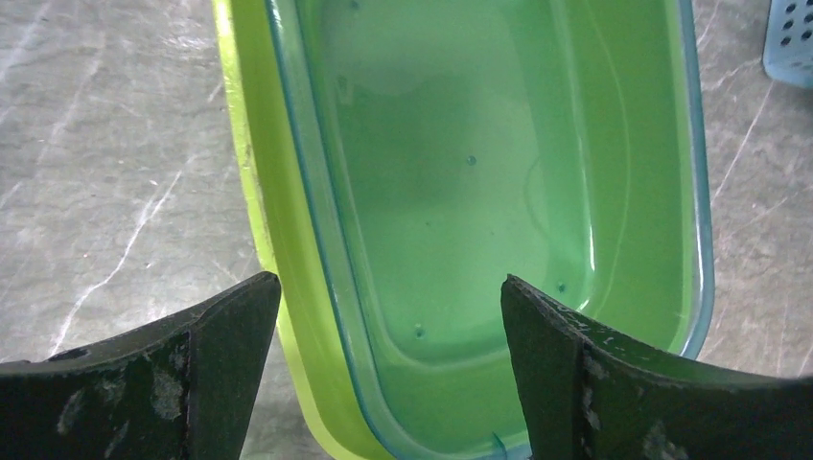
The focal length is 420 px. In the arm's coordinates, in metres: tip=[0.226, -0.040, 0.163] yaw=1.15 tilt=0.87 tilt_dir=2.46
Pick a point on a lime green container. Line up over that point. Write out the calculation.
Lime green container: pixel (470, 146)
Spot straight below the gripper: (356, 259)
Gap right in the image ≈ 0.104 m
Gap up in the image ≈ 0.076 m
Image right, in the arm's axes = (cos(yaw), sin(yaw)) = (cos(1.15), sin(1.15)) = (0.408, 0.913)
Image up, in the arm's axes = (-sin(yaw), cos(yaw)) = (-0.913, 0.408)
Move = gap right × image right + gap up × image up = 0.104 × (0.408, 0.913) + 0.076 × (-0.913, 0.408) = (-0.027, 0.126) m
Goal = tip + move = (0.226, -0.040) + (-0.027, 0.126) = (0.199, 0.086) m
Length of the move = √((-0.027)² + 0.126²) = 0.129 m
Lined up already (within 0.02 m)? 0.129 ≥ 0.02, so no
